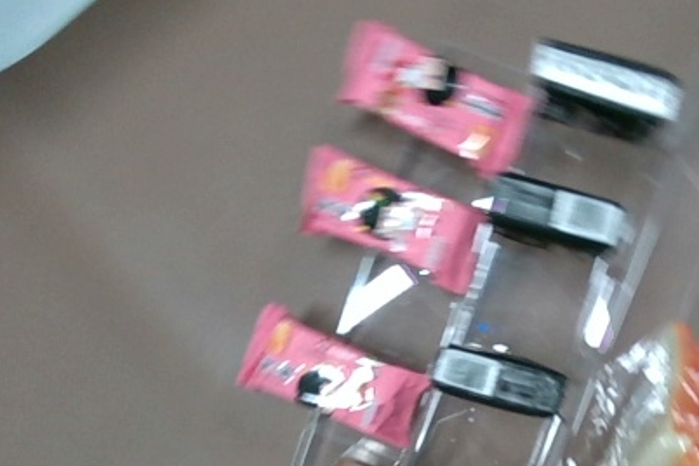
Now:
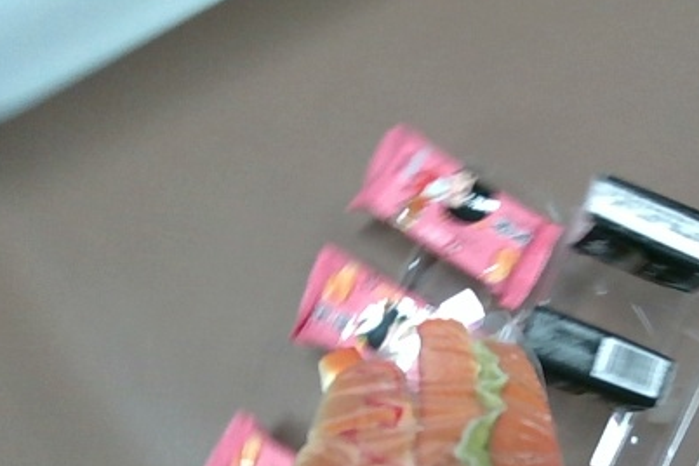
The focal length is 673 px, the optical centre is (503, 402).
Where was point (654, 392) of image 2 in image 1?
[607, 237]
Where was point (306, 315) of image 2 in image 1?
[310, 207]
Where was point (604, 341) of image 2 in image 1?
[558, 196]
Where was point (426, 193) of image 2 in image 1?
[401, 81]
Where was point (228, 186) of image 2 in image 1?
[228, 98]
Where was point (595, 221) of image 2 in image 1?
[544, 87]
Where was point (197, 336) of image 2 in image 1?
[223, 240]
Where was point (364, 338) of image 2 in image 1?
[361, 221]
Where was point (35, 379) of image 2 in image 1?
[97, 294]
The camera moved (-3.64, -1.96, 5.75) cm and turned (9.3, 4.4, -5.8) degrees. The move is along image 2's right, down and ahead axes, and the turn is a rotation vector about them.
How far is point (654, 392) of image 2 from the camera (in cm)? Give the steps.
Match in image 1: (607, 237)
Lens distortion: small
With the camera's turn undone = (607, 237) rotated by (-9.3, -4.4, 5.8) degrees = (563, 358)
Disparity in x = 563 − 654 = -91 px
Pixels from centre = 563 − 503 = 60 px
Depth = (focal length × move right − pixels from centre × move ahead) / disparity = (673 × (-3.64) − 60 × 5.75) / (-91) = (-2449.72 − 345) / (-91) = -2794.72 / (-91) = 30.7 cm
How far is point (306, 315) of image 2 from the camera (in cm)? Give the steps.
Match in image 1: (310, 207)
Lens distortion: small
With the camera's turn undone = (310, 207) rotated by (-9.3, -4.4, 5.8) degrees = (276, 297)
Disparity in x = 276 − 306 = -30 px
Pixels from centre = 276 − 503 = -227 px
Depth = (focal length × move right − pixels from centre × move ahead) / disparity = (673 × (-3.64) − (-227) × 5.75) / (-30) = (-2449.72 − (-1305.25)) / (-30) = -1144.47 / (-30) = 38.1 cm
